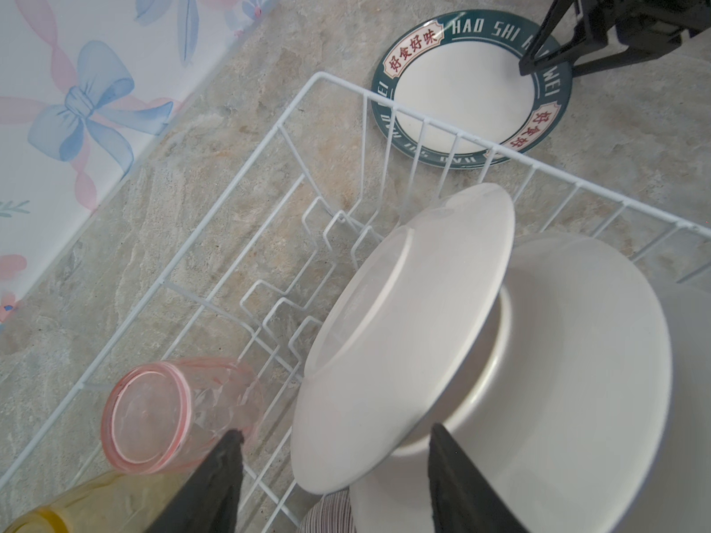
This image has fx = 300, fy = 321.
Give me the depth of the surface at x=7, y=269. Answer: Approx. 34.6 centimetres
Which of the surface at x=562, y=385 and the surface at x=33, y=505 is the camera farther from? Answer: The surface at x=33, y=505
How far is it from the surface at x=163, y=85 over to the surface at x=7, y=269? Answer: Approx. 30.7 centimetres
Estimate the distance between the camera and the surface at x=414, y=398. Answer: Approx. 10.9 centimetres
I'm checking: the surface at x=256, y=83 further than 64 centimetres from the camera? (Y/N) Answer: N
